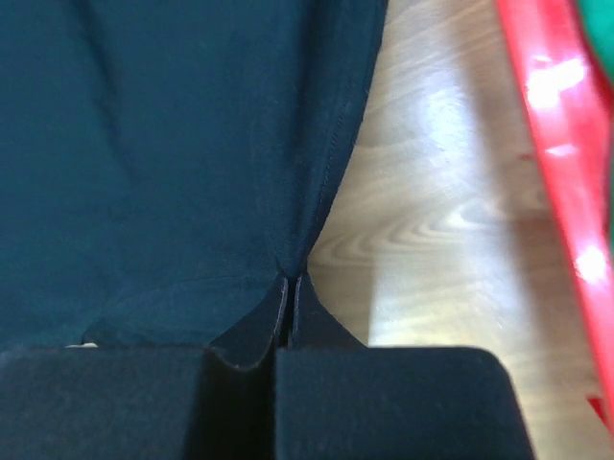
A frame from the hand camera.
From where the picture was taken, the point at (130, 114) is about 9.4 inches away.
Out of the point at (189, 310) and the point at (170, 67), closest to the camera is the point at (170, 67).
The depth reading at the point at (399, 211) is 9.5 inches.
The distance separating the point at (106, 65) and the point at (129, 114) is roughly 1.5 inches.
